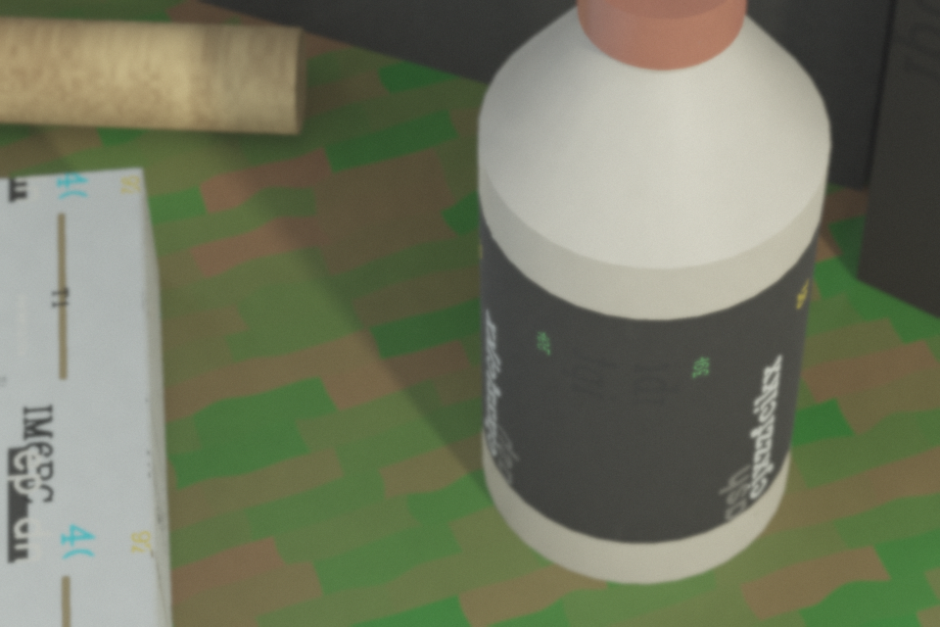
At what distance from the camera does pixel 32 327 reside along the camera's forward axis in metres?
0.61

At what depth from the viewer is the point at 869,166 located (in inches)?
26.60

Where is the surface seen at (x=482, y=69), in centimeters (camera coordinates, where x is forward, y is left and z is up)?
(69.5, -0.3, 5.8)

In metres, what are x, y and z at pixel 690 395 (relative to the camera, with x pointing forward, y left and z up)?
(0.561, -0.042, -0.016)

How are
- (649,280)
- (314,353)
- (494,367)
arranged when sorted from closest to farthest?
(649,280) < (494,367) < (314,353)

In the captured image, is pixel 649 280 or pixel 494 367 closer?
pixel 649 280

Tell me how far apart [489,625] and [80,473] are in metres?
0.09

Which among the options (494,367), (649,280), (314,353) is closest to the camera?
(649,280)

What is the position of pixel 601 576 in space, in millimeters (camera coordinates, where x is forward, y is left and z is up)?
(612, -28, -55)

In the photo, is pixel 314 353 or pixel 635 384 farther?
pixel 314 353

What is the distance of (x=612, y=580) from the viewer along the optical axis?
613mm

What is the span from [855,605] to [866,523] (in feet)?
0.07

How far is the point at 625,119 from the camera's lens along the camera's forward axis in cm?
52.1

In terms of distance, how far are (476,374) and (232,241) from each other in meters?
0.07

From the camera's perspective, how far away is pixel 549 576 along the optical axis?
614 millimetres

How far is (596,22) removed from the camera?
512mm

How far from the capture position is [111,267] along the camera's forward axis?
2.021ft

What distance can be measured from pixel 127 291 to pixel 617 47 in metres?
0.14

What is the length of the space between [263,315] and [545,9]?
0.10m

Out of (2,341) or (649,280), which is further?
(2,341)

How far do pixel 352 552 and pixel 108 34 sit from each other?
14.1 centimetres

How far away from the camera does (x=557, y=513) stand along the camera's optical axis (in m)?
0.60

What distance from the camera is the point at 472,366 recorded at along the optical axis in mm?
647
